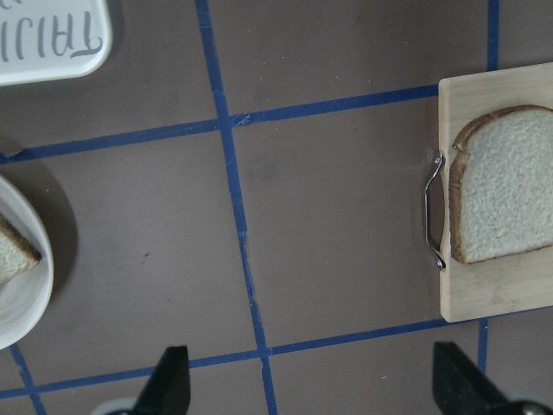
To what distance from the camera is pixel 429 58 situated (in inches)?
13.35

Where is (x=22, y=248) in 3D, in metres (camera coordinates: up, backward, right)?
(-0.035, -0.347, -0.222)

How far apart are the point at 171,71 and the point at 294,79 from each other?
0.101m

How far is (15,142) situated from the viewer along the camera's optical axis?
1.105ft

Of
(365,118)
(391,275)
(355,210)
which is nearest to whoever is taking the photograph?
(365,118)

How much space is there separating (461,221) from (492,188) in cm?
3.8

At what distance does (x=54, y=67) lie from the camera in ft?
1.046

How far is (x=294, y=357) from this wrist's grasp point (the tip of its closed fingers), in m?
0.281

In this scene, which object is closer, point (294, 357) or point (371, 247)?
point (371, 247)

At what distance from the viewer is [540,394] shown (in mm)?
462

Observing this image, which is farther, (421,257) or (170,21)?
(421,257)

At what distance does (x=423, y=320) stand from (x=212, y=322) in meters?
0.219

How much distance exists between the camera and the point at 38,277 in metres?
0.364

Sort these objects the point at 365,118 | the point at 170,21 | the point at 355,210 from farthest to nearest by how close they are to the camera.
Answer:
the point at 355,210 > the point at 365,118 > the point at 170,21

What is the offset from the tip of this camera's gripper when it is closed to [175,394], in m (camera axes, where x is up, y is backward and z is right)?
(-0.002, 0.032, -0.044)

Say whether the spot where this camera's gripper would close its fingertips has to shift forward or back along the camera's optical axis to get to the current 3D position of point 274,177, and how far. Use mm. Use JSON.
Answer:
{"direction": "forward", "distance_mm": 201}

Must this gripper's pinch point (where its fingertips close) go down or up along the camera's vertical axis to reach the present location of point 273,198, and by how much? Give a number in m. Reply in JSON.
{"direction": "up", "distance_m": 0.066}

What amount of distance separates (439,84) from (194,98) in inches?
8.22

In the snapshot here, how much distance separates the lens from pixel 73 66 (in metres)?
0.319

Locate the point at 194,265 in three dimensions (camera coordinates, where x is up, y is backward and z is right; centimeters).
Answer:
(-5.5, -38.3, -7.9)

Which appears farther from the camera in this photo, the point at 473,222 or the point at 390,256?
the point at 390,256

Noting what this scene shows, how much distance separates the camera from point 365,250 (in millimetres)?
390

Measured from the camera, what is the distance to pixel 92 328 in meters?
0.396

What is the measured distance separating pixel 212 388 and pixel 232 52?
1.104 feet

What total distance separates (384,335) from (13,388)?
1.279 feet

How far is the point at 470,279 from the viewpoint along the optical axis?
392 millimetres

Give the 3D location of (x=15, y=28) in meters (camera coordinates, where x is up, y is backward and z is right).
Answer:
(0.139, -0.309, -0.204)
